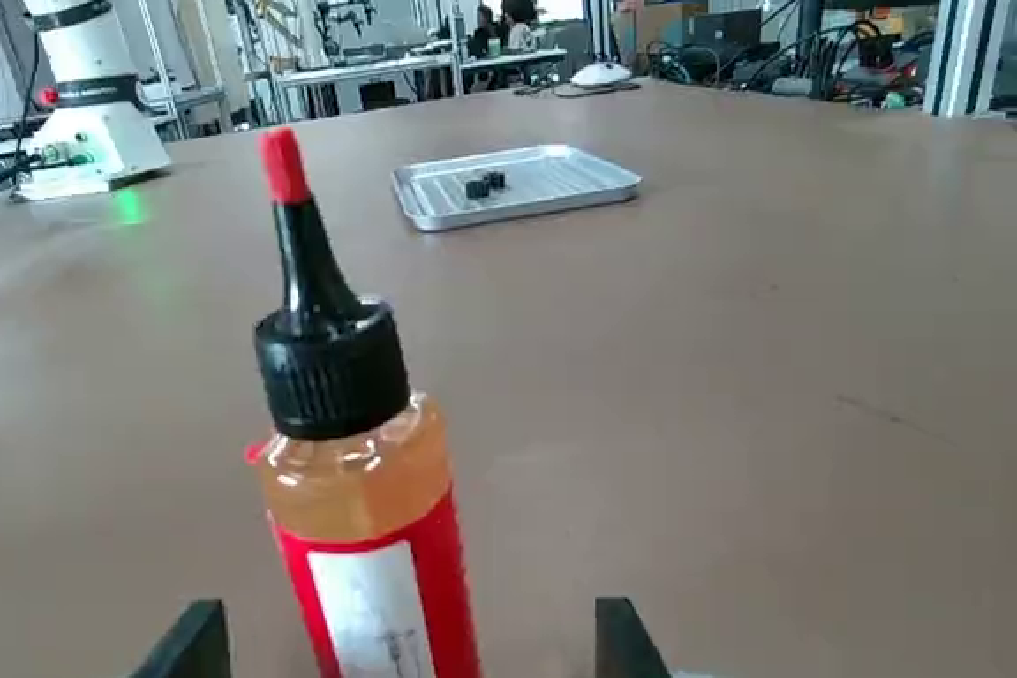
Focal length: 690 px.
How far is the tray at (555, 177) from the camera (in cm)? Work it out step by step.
Physical span ≈ 19.9 cm
Opposite edges: (401, 201), (619, 166)
Span in the image = √((619 - 401)² + (201 - 166)²) = 221 px
Distance from the camera = focal length · physical span / span in the image = 690 · 19.9 / 221 = 62.1 cm
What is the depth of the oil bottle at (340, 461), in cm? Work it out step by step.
Physical span ≈ 2.9 cm
Opposite edges: (261, 474), (443, 446)
Span in the image = √((443 - 261)² + (474 - 446)²) = 184 px
Distance from the camera = focal length · physical span / span in the image = 690 · 2.9 / 184 = 10.9 cm
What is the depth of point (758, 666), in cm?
15.7
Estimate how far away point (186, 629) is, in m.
0.128
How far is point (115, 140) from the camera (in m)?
1.004
